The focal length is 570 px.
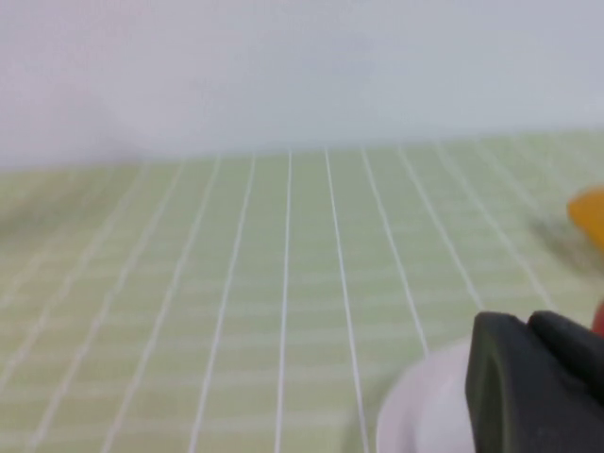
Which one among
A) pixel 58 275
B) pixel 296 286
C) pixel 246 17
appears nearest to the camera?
pixel 296 286

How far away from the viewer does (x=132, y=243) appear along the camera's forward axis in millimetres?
559

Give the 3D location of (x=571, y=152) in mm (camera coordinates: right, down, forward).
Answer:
(318, -102, 674)

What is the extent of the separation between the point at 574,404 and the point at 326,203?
533 mm

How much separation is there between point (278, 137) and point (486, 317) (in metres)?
0.67

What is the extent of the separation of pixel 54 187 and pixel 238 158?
232mm

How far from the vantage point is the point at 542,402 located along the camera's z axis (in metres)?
0.08

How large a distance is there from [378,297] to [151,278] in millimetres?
197

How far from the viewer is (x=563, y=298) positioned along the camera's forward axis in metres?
0.42

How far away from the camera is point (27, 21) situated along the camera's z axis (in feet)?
2.22

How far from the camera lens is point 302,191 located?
641 millimetres

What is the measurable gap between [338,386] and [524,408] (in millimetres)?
288

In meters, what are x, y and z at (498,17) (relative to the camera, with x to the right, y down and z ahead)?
(0.232, -0.258, 0.672)

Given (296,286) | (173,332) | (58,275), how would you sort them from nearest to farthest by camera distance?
(173,332) < (296,286) < (58,275)

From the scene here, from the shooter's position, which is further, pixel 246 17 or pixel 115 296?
pixel 246 17

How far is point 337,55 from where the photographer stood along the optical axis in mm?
694

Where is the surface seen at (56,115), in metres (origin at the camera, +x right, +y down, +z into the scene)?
(-0.311, -0.159, 0.742)

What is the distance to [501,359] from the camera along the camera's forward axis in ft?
0.30

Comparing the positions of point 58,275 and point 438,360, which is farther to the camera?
point 58,275

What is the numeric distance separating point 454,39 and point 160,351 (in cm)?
50.9

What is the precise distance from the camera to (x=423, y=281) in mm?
454

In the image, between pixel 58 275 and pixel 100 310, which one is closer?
pixel 100 310

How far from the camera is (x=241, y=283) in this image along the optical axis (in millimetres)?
475
